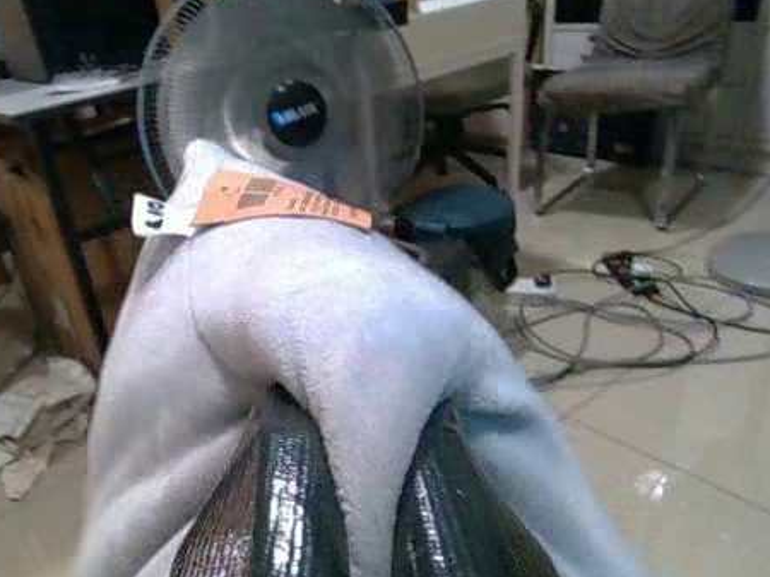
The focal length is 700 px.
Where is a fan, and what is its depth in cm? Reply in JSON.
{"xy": [276, 62], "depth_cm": 97.9}
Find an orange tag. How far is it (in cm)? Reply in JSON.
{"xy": [235, 196], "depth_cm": 16.1}
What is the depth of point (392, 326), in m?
0.080
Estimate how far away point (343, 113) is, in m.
1.018
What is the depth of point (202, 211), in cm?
16.3
